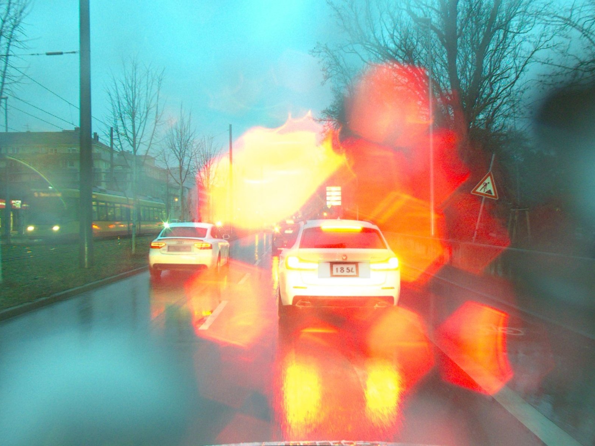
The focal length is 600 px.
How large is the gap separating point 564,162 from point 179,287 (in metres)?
10.4

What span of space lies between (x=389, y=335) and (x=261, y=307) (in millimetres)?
1766

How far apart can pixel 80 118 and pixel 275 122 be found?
57.3 m

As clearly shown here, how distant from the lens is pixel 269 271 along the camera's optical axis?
8119mm

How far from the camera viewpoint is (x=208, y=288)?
14743 mm

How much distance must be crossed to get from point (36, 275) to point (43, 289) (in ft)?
12.8

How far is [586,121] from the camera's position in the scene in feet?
47.5

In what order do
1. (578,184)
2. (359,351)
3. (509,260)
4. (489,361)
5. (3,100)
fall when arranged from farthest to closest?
(489,361) → (578,184) → (509,260) → (3,100) → (359,351)

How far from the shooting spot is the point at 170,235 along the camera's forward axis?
14.6m

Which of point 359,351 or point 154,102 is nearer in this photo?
point 359,351

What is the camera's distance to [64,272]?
1568 centimetres

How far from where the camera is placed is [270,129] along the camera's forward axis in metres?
73.0

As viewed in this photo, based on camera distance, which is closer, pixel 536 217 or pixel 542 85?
pixel 542 85

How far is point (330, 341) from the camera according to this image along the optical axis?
8005 mm

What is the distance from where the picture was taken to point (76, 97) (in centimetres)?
1658

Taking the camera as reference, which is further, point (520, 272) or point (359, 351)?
point (520, 272)

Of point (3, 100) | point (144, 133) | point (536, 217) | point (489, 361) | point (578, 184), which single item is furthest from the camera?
point (144, 133)

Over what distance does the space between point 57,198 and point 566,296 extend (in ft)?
97.2

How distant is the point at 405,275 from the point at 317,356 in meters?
1.60

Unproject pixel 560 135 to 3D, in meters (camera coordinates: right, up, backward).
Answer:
(7.45, 2.36, -16.93)

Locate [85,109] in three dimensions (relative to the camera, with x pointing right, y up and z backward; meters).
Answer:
(-5.90, 3.00, -16.74)

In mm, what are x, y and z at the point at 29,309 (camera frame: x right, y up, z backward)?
(-4298, -1325, -9669)

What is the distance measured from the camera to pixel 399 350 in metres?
8.09
